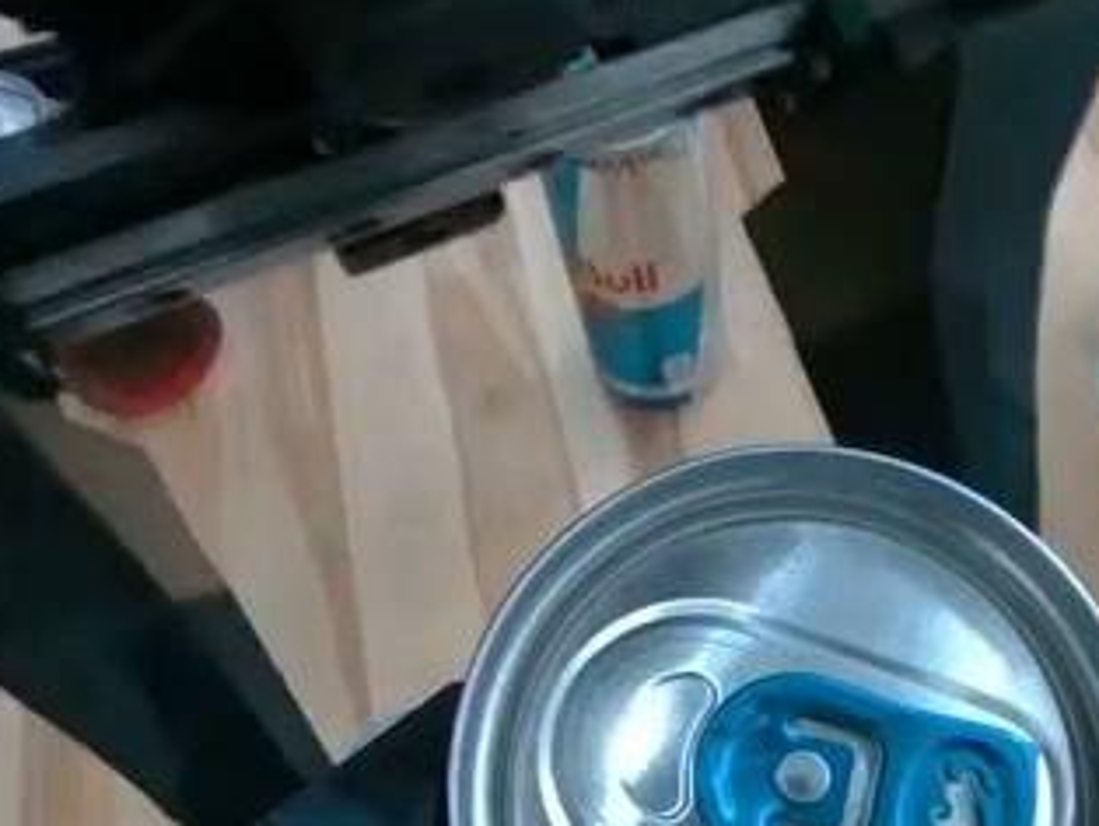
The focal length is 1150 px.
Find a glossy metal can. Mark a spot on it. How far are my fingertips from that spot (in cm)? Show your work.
Where the fingertips would meet: at (810, 749), depth ≈ 10.9 cm
Glossy metal can: at (628, 194), depth ≈ 33.4 cm
Ahead = object depth - fingertip depth = 33.4 - 10.9 = 22.5 cm
Right of the fingertips ≈ -3.1 cm
Down from the fingertips ≈ -12.3 cm
Total distance = √(ahead² + right² + down²) = √(22.5² + (-3.1)² + (-12.3)²) = 25.8 cm
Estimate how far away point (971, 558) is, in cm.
9.1
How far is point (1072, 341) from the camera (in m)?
0.434
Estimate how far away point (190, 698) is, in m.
0.104
